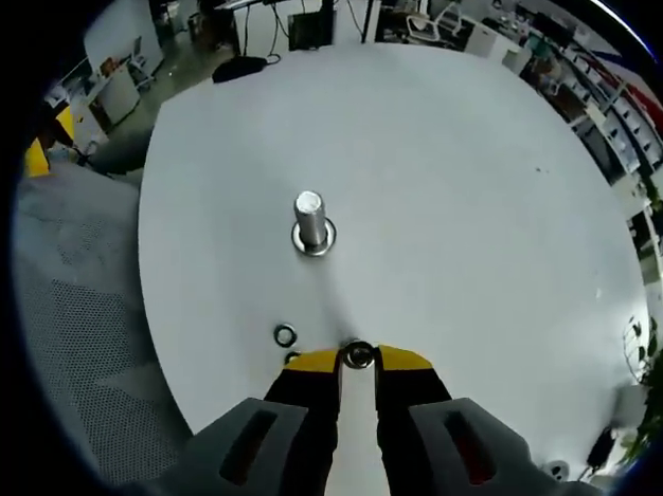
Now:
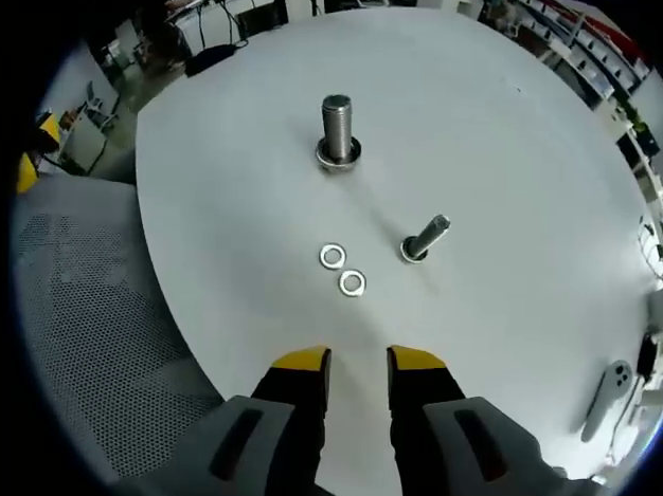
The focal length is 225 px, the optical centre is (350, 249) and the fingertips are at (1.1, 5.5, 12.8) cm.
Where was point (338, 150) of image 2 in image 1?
[311, 239]
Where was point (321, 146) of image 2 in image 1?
[297, 229]
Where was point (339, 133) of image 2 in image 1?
[313, 228]
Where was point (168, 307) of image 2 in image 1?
[147, 321]
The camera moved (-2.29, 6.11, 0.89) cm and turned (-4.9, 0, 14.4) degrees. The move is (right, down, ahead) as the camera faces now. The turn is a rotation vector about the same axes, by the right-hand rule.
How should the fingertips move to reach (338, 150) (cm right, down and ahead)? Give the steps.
Same point in image 1: (311, 239)
Lens distortion: too large to triangulate
Estimated depth ≈ 15.7 cm
Right of the camera ≈ -0.9 cm
Down from the camera ≈ -7.4 cm
Offset = (right, down, depth) − fingertips = (-0.9, -7.4, 15.7) − (1.1, 5.5, 12.8) = (-2.0, -12.9, 2.9) cm
Between the fingers? no
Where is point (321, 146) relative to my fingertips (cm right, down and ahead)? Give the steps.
Same point in image 1: (297, 229)
Lens distortion: too large to triangulate
Estimated depth ≈ 16.7 cm
Right of the camera ≈ -2.3 cm
Down from the camera ≈ -8.4 cm
Offset = (right, down, depth) − fingertips = (-2.3, -8.4, 16.7) − (1.1, 5.5, 12.8) = (-3.4, -13.9, 3.9) cm
Between the fingers? no
